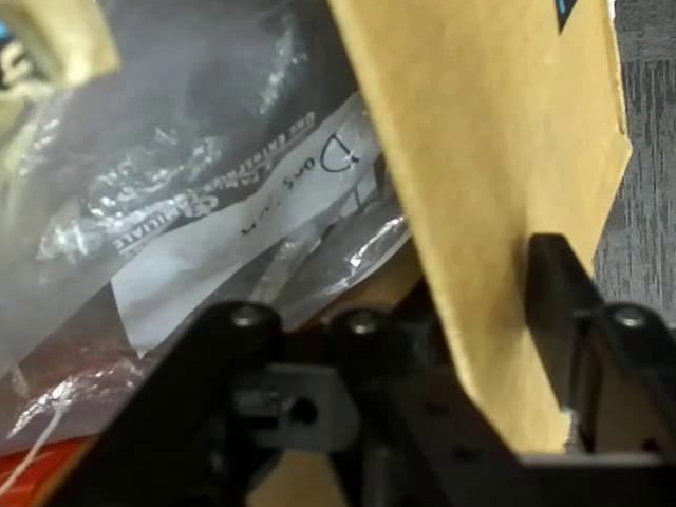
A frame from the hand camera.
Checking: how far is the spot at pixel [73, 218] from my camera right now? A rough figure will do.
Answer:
213 millimeters
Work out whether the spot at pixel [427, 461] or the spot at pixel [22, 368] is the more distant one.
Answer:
the spot at pixel [22, 368]
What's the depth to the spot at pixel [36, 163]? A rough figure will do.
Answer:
203 millimeters
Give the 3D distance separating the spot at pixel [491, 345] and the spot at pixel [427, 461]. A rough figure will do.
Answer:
35 millimeters
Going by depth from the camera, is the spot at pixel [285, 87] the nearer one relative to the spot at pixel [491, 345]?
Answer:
no
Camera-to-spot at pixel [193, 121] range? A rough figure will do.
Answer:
206 millimeters
